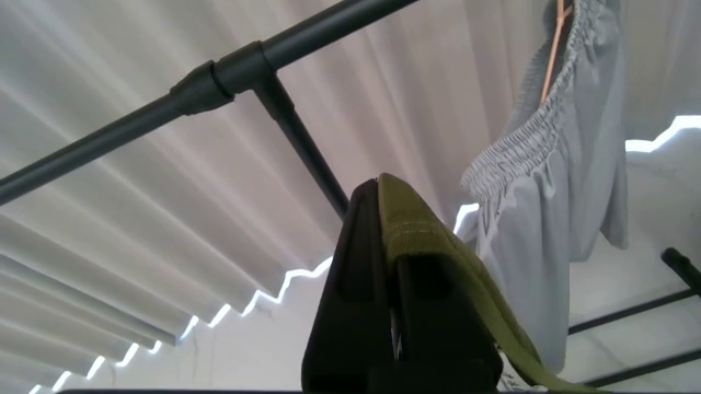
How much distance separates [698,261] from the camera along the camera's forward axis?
1034mm

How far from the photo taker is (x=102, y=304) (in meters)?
1.381

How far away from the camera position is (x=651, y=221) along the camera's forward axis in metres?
1.155

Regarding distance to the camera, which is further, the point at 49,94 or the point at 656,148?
the point at 656,148

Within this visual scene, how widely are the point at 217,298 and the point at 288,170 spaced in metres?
0.742

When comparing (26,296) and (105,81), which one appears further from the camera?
(26,296)

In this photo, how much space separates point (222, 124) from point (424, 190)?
708 mm

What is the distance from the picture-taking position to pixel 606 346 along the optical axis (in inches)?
39.03

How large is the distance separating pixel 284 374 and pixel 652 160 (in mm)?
1570

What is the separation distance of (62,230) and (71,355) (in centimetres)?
83.4

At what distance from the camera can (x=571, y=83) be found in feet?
1.147

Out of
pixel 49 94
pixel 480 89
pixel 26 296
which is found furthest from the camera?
pixel 26 296

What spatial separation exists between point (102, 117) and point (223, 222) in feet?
1.652

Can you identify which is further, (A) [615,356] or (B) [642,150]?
(B) [642,150]

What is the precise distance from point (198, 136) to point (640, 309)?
1.371 m

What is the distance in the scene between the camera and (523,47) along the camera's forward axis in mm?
969

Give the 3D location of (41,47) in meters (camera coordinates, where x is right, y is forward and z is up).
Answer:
(-0.670, 0.767, 0.331)

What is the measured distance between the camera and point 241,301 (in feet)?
5.193

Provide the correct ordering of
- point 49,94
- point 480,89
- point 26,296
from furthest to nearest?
point 26,296 > point 480,89 > point 49,94

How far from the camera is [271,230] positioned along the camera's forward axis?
4.420 feet

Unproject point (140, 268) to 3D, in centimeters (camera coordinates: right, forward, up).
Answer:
(-77.7, 132.4, -26.2)

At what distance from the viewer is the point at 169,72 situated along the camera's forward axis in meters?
0.874

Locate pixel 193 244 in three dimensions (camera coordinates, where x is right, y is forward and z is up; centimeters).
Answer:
(-57.0, 130.7, -16.9)
